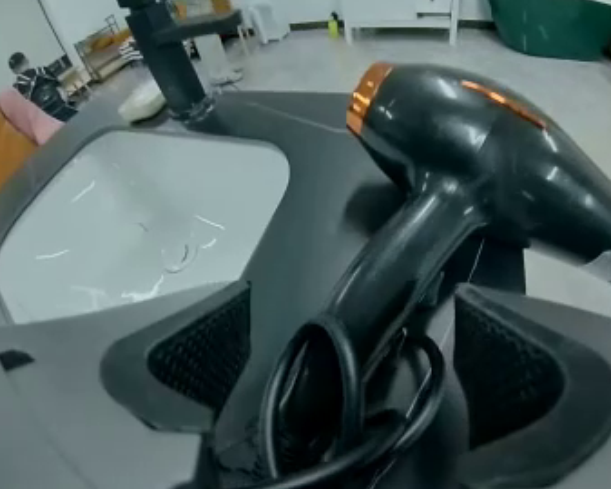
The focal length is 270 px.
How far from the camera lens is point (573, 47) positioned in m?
1.103

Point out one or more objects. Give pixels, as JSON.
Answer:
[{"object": "basin", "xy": [127, 229]}]

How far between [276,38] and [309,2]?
1.745 feet

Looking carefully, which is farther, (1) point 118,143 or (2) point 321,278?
(1) point 118,143

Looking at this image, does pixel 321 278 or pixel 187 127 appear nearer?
pixel 321 278

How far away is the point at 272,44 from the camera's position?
2.350 metres

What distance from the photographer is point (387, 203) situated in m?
0.219

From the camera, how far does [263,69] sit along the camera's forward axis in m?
2.067

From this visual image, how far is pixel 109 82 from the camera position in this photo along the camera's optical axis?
10.009ft

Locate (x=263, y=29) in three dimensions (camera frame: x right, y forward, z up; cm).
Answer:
(-52.0, 230.1, 219.3)

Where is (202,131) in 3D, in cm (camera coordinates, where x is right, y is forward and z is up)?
(-14.4, 34.4, 14.5)

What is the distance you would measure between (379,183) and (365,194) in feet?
0.057

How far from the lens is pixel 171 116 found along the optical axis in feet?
1.267

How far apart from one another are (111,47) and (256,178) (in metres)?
4.645

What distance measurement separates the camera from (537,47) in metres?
1.271

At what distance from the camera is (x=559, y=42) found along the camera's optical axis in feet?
3.709

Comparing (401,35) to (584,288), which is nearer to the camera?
(584,288)

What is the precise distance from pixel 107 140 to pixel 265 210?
1.230 feet
